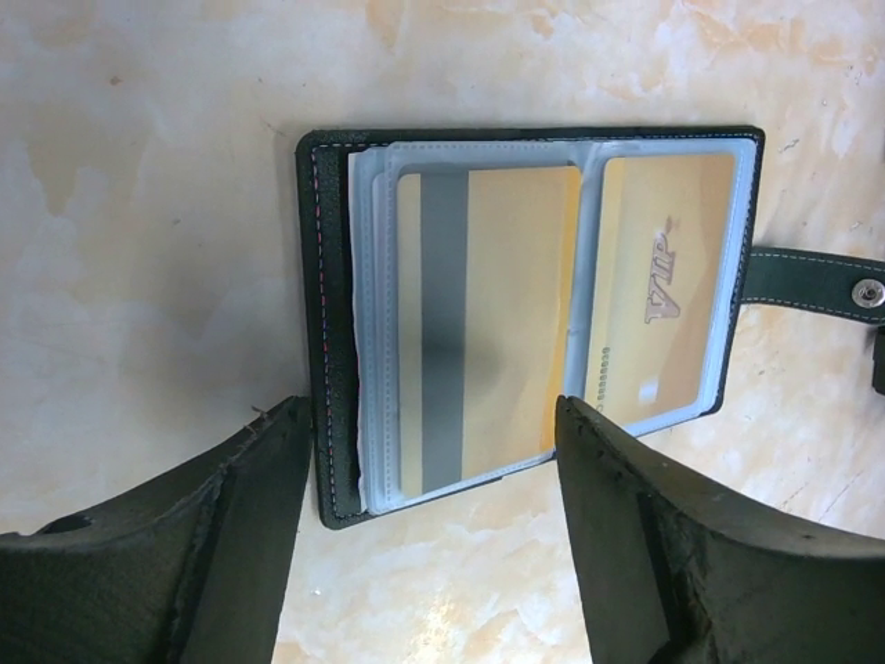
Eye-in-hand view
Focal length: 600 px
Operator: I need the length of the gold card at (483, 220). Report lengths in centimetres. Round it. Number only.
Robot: 8
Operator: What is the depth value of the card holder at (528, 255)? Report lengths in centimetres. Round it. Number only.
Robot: 16
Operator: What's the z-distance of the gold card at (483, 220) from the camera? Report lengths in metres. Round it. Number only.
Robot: 0.15
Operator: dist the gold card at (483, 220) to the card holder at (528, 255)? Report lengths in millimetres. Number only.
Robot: 18
